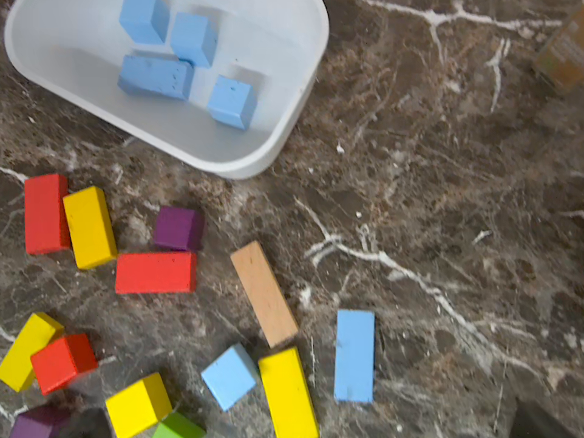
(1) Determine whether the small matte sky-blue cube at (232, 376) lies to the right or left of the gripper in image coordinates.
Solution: left
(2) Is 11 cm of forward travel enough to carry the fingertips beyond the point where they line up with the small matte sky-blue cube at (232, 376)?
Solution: no
